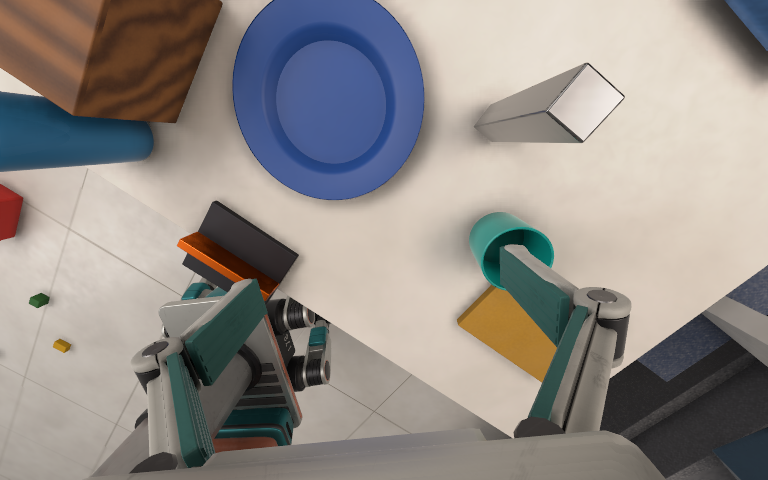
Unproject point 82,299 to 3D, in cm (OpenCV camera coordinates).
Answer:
(-160.3, 31.6, 149.4)

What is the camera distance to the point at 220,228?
0.465m

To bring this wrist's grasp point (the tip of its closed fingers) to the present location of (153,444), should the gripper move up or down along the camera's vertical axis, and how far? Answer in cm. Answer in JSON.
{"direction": "down", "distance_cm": 3.4}

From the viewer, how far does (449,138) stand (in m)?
0.403

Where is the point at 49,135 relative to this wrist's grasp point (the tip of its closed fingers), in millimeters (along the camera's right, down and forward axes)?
(-361, -138, 135)

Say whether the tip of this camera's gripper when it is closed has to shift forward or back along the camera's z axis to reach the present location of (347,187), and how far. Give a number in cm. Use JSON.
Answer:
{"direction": "forward", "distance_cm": 24.4}

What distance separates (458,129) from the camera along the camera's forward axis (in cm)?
39.8

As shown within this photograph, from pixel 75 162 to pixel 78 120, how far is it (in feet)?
0.168

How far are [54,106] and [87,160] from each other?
6.4 cm

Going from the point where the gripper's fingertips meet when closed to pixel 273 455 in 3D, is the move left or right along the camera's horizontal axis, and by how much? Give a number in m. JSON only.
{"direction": "left", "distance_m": 0.018}

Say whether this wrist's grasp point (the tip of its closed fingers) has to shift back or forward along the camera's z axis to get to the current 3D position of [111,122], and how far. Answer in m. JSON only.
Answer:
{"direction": "forward", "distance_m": 0.201}

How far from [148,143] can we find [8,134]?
15.7cm

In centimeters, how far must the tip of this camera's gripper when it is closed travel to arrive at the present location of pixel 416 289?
32.8

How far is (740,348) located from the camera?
866 millimetres

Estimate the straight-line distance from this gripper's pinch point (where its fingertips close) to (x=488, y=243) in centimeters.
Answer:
23.0

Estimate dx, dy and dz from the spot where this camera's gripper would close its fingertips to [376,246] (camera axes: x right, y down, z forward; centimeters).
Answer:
(-0.9, -1.4, 29.6)

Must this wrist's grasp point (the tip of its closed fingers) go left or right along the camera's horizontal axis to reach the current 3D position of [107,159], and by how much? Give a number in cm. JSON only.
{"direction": "left", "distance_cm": 37.2}

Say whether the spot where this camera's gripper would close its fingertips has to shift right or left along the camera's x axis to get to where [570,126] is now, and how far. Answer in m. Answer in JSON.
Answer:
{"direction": "right", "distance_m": 0.129}

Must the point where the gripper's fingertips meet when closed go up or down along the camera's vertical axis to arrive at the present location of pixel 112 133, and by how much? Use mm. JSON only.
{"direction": "up", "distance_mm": 165}

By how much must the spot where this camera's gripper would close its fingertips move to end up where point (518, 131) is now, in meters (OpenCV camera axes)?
(0.132, -0.128, 0.097)
